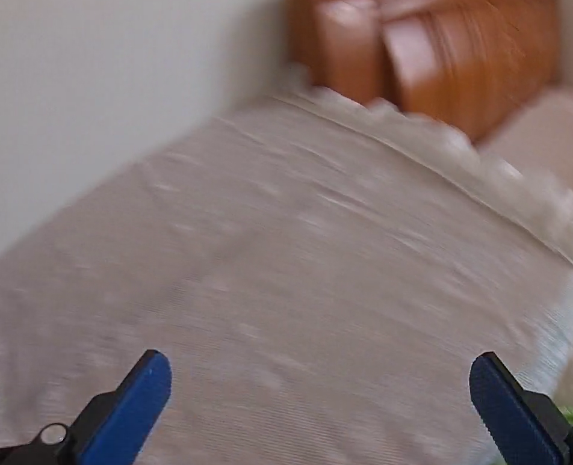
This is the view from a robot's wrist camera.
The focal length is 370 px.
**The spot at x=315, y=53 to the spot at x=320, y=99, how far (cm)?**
8.4

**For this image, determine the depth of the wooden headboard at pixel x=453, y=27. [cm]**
70.7

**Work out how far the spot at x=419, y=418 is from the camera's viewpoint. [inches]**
9.5

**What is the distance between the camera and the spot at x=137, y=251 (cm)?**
41.1

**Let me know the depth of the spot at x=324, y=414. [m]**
0.258

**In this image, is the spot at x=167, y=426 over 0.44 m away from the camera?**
Nope.

